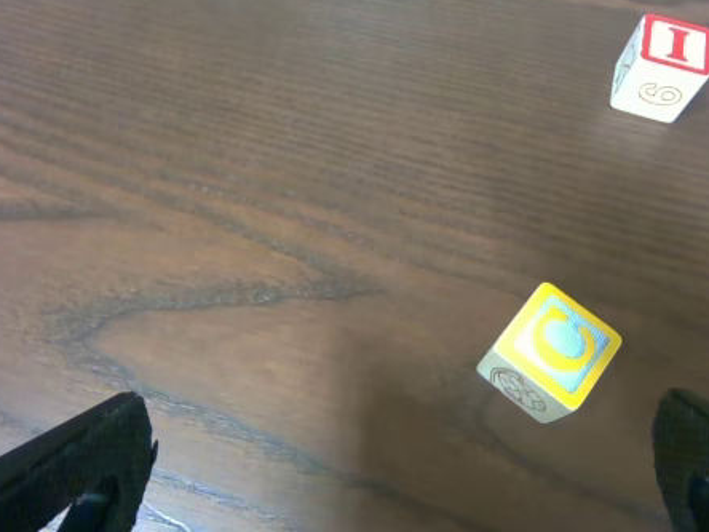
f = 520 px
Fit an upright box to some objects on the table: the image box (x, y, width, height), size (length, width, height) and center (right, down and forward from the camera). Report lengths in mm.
1. yellow letter block: [477, 283, 144, 140]; [32, 30, 30]; [61, 31, 167] mm

